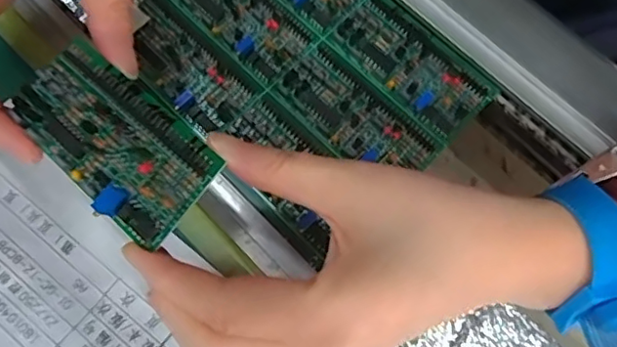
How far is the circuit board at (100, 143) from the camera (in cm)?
20.9
